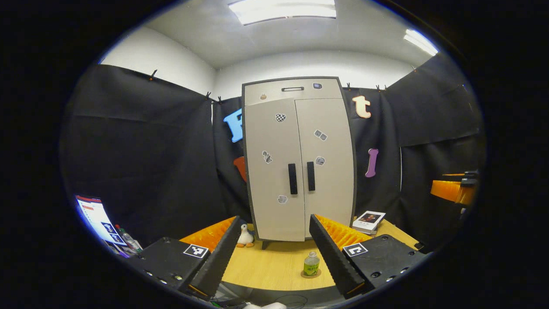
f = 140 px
Query: Is the spot at (202, 66) further away from the camera than the spot at (367, 220)? Yes or no?
Result: yes
Query: Does the spot at (352, 187) lie farther from the camera than the spot at (196, 78)? Yes or no?
Result: no
Query: Let me know how far beyond the spot at (196, 204) the spot at (243, 185) sits along the viewing direction. (Unit: cm) A rough figure will do.
Result: 40 cm
Query: Using depth, how far is the spot at (352, 187) from the spot at (367, 220), in cm? A rough figure will do.
Result: 38 cm
